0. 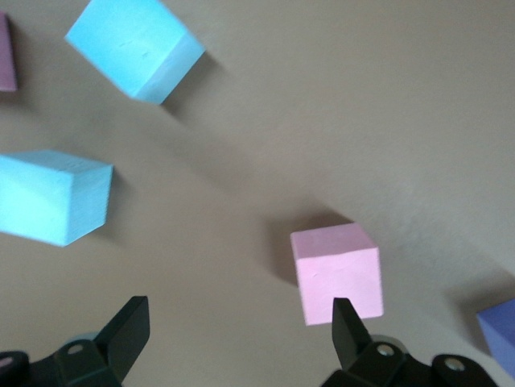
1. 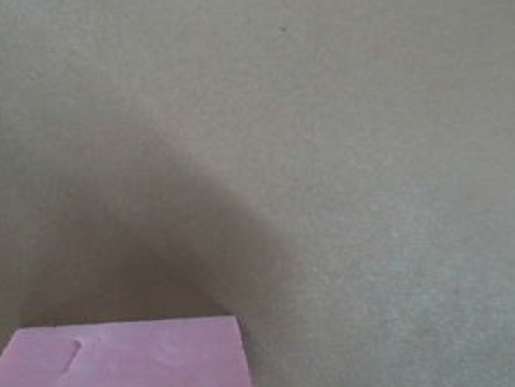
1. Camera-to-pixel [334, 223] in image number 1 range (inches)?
Depth: 7.4 inches.
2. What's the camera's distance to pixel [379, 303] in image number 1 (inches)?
I'd estimate 7.6 inches.
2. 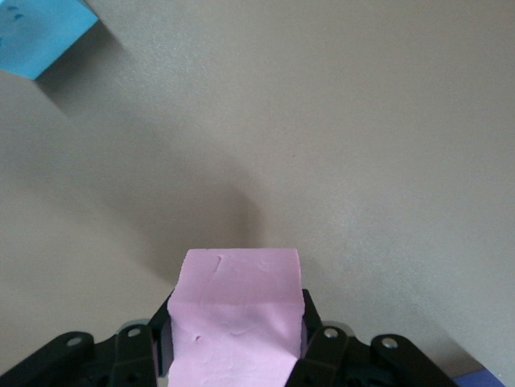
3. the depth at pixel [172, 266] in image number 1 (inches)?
Around 7.2 inches.
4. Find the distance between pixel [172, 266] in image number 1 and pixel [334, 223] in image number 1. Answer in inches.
Just about 1.8 inches.
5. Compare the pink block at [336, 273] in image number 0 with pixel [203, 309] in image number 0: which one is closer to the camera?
That's the pink block at [336, 273] in image number 0.
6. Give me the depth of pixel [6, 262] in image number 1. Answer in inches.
I'd estimate 7.0 inches.
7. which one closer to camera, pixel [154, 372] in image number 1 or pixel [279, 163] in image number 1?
Pixel [154, 372] in image number 1 sits closer.
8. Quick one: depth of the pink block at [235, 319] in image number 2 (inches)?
Approximately 5.0 inches.
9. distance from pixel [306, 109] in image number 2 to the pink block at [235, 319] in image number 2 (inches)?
~5.8 inches
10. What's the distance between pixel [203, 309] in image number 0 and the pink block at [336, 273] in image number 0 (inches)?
My estimate is 6.0 inches.
